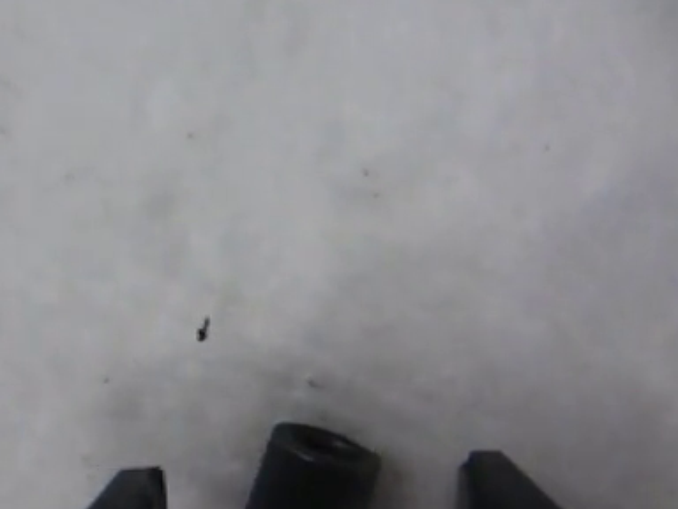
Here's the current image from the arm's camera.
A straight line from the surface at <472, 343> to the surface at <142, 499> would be 6.0 centimetres long.
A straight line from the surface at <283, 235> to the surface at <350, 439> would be 3.5 centimetres long.
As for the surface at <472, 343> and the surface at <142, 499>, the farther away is the surface at <472, 343>.
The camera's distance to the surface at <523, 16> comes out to 14.0 centimetres.
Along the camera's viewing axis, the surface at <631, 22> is 13.9 centimetres out.
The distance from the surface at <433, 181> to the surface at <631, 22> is 3.9 centimetres.
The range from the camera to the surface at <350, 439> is 14.2 centimetres.
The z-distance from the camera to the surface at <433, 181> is 14.1 centimetres.
